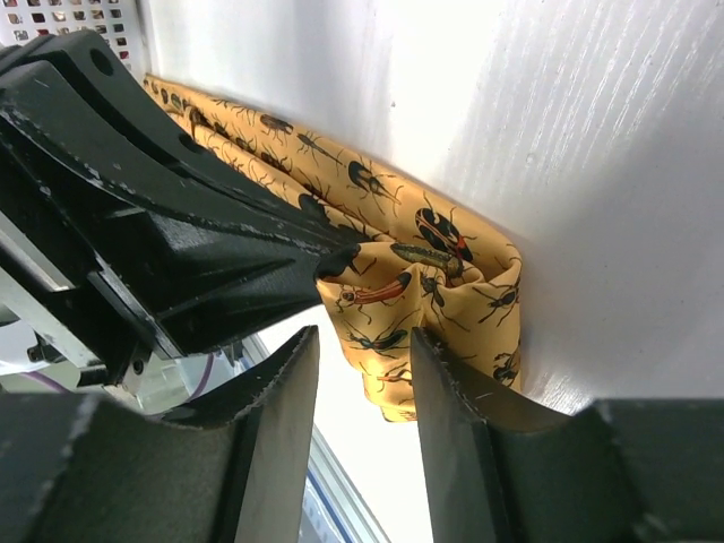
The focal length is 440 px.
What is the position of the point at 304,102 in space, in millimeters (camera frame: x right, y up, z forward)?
(-24, 78, 207)

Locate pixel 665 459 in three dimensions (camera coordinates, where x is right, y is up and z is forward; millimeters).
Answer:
(23, -14, 33)

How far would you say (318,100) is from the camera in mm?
197

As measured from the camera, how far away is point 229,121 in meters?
0.27

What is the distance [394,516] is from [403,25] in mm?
246

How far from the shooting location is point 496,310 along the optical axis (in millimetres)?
128

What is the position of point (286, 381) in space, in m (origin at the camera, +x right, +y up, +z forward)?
(-0.016, -0.024, 0.100)

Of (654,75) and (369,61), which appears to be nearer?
(654,75)

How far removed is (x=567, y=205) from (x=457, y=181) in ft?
0.13

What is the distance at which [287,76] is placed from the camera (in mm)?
212

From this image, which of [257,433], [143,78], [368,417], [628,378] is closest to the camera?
[257,433]

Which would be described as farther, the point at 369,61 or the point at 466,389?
the point at 369,61

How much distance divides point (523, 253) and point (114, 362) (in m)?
0.14

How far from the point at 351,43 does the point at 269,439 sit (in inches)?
5.67

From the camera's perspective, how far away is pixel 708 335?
9.9cm

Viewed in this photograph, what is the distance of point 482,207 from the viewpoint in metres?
0.14

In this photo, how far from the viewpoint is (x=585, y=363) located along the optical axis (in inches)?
5.03

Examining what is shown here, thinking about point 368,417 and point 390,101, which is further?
point 368,417

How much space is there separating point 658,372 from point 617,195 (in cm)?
4.6

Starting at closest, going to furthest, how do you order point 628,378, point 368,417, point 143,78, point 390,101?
1. point 628,378
2. point 390,101
3. point 368,417
4. point 143,78

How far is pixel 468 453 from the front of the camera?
7.1 centimetres

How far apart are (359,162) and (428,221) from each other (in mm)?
42

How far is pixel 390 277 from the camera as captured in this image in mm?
149
